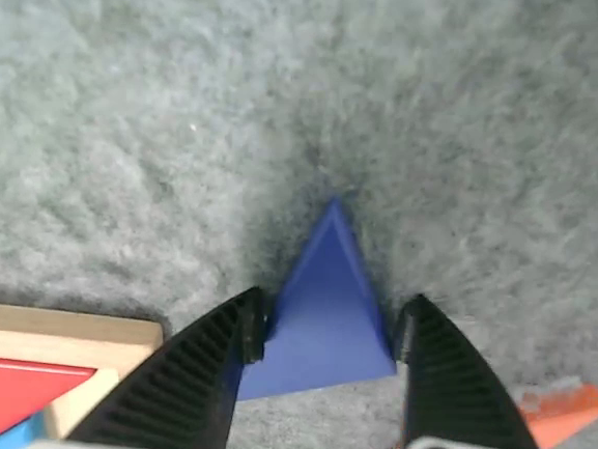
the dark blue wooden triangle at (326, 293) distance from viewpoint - 10.9 cm
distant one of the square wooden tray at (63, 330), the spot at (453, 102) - The square wooden tray at (63, 330)
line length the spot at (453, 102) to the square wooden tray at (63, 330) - 10.5 cm
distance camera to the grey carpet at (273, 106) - 9.4 cm
